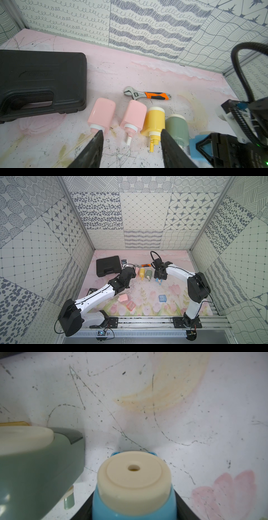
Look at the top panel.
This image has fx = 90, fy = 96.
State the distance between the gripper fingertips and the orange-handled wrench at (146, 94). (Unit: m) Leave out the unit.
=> 0.279
